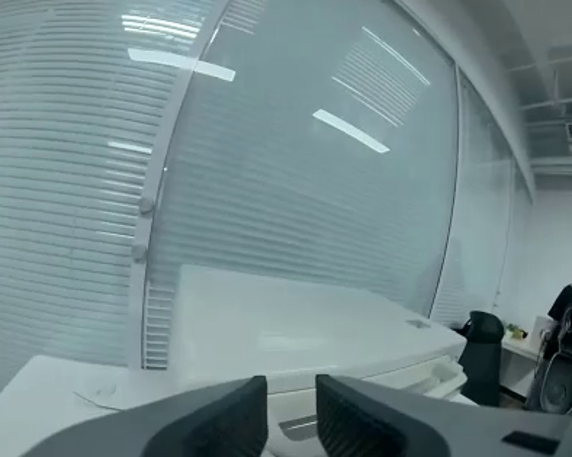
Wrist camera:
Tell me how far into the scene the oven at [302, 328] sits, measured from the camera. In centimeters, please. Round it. 18 cm
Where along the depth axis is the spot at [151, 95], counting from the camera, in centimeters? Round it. 42 cm
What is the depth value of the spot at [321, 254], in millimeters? 576 mm
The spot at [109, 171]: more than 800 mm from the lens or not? no
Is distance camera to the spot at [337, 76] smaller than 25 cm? no
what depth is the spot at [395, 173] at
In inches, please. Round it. 27 in
